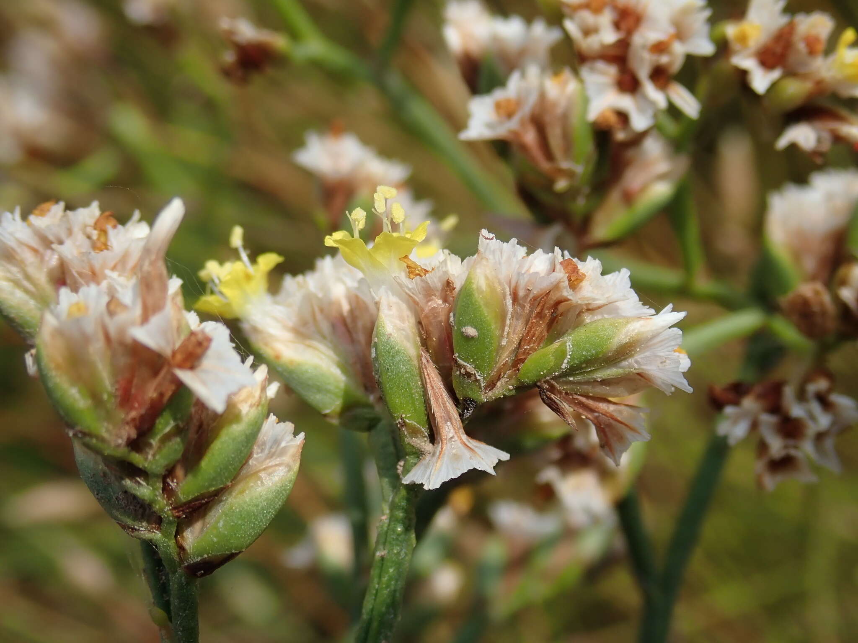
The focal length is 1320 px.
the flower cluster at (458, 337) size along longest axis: 0.6 in
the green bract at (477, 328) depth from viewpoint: 1.6 in
